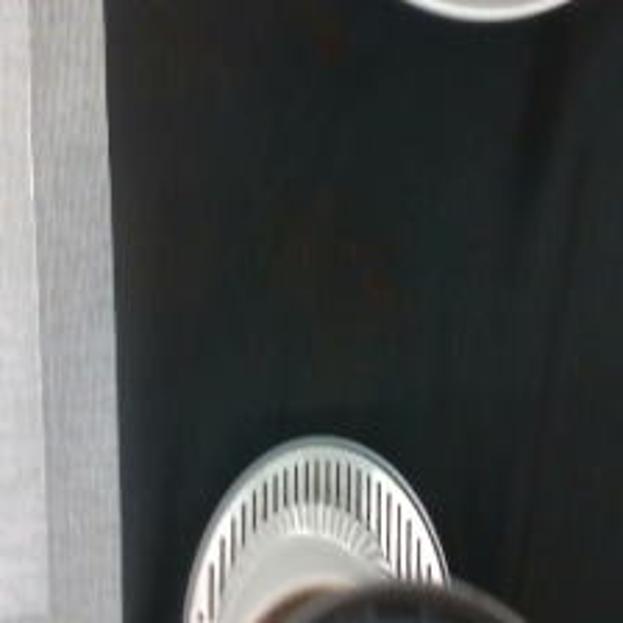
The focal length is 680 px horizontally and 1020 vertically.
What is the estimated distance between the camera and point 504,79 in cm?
40.4

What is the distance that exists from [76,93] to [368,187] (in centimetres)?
16.9

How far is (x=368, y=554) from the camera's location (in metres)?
0.361

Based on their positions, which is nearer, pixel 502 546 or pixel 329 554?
pixel 329 554

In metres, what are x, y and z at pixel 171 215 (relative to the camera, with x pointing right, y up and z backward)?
(-0.086, 0.037, -0.392)

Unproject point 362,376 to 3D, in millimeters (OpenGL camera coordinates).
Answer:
(24, -25, -401)

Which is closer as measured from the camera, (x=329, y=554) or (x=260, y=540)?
(x=329, y=554)

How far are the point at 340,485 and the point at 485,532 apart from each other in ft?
0.310

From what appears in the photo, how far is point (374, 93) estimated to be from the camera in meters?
0.399

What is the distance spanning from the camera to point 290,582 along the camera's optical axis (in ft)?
0.976

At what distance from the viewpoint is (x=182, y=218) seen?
392mm

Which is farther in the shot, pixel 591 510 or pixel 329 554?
pixel 591 510

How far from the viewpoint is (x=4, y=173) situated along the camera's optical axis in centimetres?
38.6

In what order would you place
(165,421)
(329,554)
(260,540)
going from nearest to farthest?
(329,554) → (260,540) → (165,421)

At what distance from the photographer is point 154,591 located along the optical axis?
0.394m

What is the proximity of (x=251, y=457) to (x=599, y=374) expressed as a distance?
209 millimetres

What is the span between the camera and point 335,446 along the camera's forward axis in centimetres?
37.8

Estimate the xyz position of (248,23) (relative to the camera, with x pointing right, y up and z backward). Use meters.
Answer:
(-0.042, 0.110, -0.393)

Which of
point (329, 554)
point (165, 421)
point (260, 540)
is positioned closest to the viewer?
point (329, 554)

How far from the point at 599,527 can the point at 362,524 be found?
14.7cm

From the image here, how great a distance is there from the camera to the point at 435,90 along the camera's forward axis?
402 mm

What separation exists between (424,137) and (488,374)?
0.101 meters

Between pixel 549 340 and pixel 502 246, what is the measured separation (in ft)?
0.154
